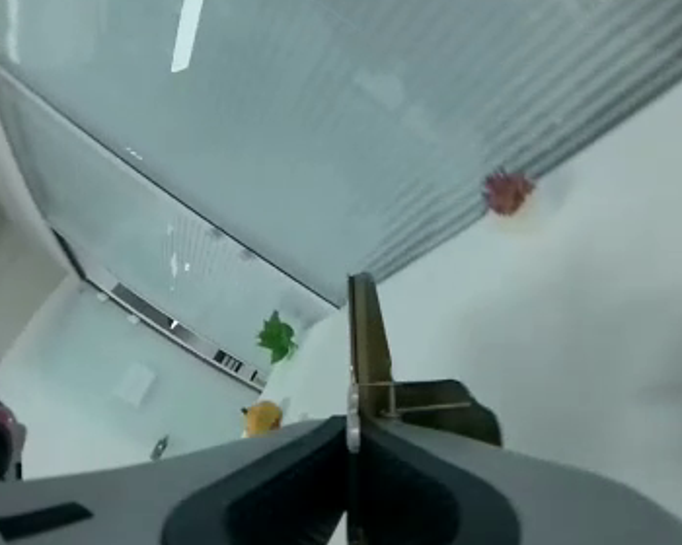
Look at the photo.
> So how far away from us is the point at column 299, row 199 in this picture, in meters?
~0.572 meters
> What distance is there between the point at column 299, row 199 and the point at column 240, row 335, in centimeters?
~91.4 centimeters
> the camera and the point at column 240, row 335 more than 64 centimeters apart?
yes
